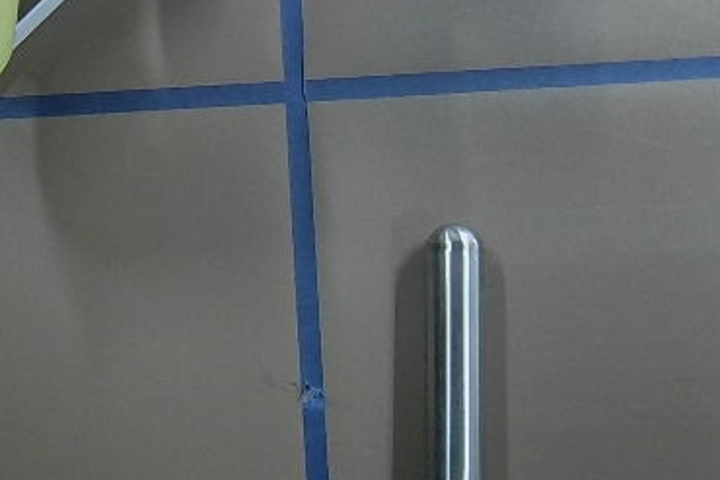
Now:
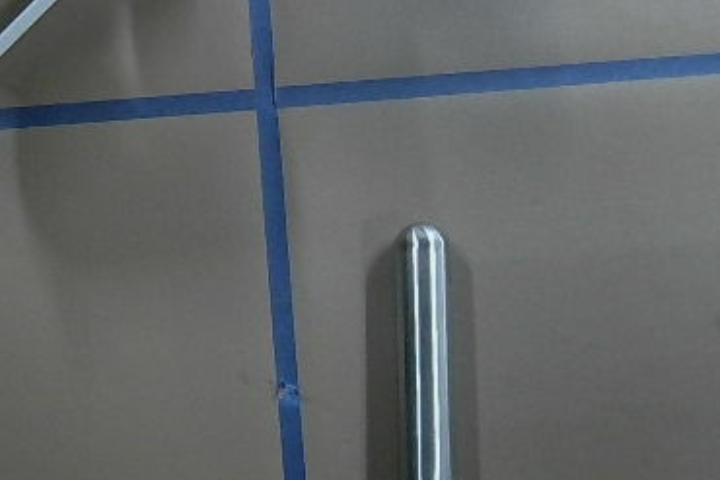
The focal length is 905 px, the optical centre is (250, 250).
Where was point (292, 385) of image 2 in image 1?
[317, 389]
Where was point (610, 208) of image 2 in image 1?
[648, 212]
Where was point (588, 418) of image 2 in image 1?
[621, 428]
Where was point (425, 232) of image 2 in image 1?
[458, 233]
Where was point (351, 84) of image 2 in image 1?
[383, 78]
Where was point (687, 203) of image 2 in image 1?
out of view
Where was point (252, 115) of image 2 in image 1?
[281, 108]
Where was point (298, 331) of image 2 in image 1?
[324, 332]
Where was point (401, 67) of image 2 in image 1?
[436, 61]
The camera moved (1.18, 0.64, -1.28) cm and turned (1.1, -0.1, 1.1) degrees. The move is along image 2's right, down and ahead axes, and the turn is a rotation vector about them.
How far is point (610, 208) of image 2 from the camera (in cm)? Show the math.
In image 1: (648, 212)
Lens distortion: small
Corrected for the turn = (648, 212) rotated by (-1.1, 0.1, -1.1) degrees = (649, 222)
Disparity in x = 649 - 610 = 39 px
Pixels from centre = 649 - 250 = 399 px
Depth = (focal length × move right - pixels from centre × move ahead) / disparity = (905 × 1.18 - 399 × (-1.28)) / 39 = (1067.9 - (-510.72)) / 39 = 1578.62 / 39 = 40.5 cm
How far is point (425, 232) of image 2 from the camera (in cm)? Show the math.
In image 1: (458, 233)
Lens distortion: small
Corrected for the turn = (458, 233) rotated by (-1.1, 0.1, -1.1) degrees = (459, 246)
Disparity in x = 459 - 425 = 34 px
Pixels from centre = 459 - 250 = 209 px
Depth = (focal length × move right - pixels from centre × move ahead) / disparity = (905 × 1.18 - 209 × (-1.28)) / 34 = (1067.9 - (-267.52)) / 34 = 1335.42 / 34 = 39.3 cm
